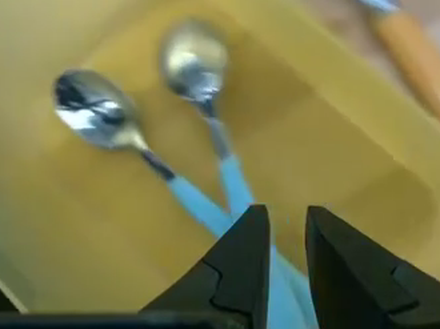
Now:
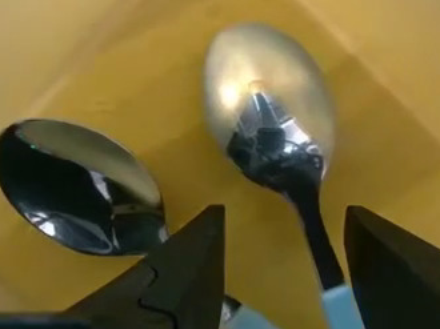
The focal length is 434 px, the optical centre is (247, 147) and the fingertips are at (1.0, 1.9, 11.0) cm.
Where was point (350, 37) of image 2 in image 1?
[245, 22]
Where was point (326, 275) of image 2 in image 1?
[219, 152]
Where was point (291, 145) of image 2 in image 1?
[207, 84]
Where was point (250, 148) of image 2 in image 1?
[185, 86]
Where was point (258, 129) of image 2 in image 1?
[190, 77]
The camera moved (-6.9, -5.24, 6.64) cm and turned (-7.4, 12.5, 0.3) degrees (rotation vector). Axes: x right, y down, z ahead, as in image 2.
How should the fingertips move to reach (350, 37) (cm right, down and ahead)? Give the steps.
Match in image 1: (245, 22)
Lens distortion: small
With the camera's turn undone = (245, 22) rotated by (7.4, -12.5, -0.3) degrees = (145, -46)
Disparity in x = 145 - 350 = -205 px
Pixels from centre = 145 - 247 = -102 px
Depth = (focal length · move right - pixels from centre · move ahead) / disparity = (434 · (-6.9) - (-102) · 6.64) / (-205) = (-2994.6 - (-677.28)) / (-205) = -2317.32 / (-205) = 11.3 cm
Right of the camera = (x - centre x) · depth / focal length = (350 - 247) · 11.3 / 434 = 2.7 cm
Down from the camera = (y - centre y) · depth / focal length = (37 - 147) · 11.3 / 434 = -2.9 cm
Offset = (right, down, depth) - fingertips = (2.7, -2.9, 11.3) - (1.0, 1.9, 11.0) = (1.7, -4.8, 0.3) cm
Between the fingers? no
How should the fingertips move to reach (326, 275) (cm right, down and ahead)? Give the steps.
Match in image 1: (219, 152)
Lens distortion: small
With the camera's turn undone = (219, 152) rotated by (7.4, -12.5, -0.3) degrees = (120, 95)
Disparity in x = 120 - 326 = -206 px
Pixels from centre = 120 - 247 = -127 px
Depth = (focal length · move right - pixels from centre · move ahead) / disparity = (434 · (-6.9) - (-127) · 6.64) / (-206) = (-2994.6 - (-843.28)) / (-206) = -2151.32 / (-206) = 10.4 cm
Right of the camera = (x - centre x) · depth / focal length = (326 - 247) · 10.4 / 434 = 1.9 cm
Down from the camera = (y - centre y) · depth / focal length = (275 - 147) · 10.4 / 434 = 3.1 cm
Offset = (right, down, depth) - fingertips = (1.9, 3.1, 10.4) - (1.0, 1.9, 11.0) = (0.9, 1.2, -0.6) cm
Between the fingers? yes
